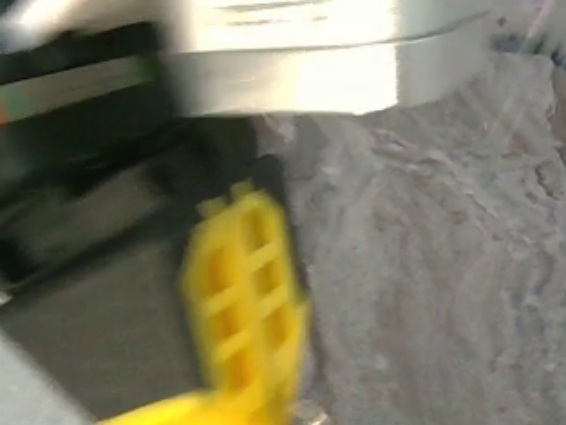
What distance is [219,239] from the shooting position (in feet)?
0.484

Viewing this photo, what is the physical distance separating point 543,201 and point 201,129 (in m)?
0.517

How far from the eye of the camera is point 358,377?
0.440m

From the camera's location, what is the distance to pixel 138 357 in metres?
0.144

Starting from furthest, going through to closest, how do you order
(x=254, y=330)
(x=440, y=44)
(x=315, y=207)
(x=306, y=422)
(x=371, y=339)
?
(x=315, y=207) → (x=371, y=339) → (x=306, y=422) → (x=254, y=330) → (x=440, y=44)

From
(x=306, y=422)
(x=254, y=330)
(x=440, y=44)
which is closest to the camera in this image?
(x=440, y=44)

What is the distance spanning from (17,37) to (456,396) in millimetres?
383

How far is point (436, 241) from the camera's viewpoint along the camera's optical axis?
0.540 meters

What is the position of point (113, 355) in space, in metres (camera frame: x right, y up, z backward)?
(-0.035, -0.030, -0.147)

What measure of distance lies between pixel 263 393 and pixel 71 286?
4.9 cm

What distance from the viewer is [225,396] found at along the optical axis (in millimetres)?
147

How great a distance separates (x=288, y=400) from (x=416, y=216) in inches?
15.77

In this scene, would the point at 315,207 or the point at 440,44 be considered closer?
the point at 440,44

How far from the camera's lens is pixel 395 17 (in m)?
0.096

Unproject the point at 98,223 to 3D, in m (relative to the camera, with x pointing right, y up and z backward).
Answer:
(-0.037, -0.002, -0.142)

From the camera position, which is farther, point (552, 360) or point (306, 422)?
point (552, 360)

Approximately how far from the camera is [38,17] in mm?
126

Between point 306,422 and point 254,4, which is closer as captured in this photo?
point 254,4

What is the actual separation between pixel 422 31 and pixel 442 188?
50.1 cm

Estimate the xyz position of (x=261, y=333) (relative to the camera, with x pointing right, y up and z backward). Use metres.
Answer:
(-0.005, -0.028, -0.161)

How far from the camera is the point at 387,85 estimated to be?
9.8 centimetres

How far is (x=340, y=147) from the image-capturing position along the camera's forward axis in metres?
0.593

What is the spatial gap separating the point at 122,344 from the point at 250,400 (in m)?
0.032
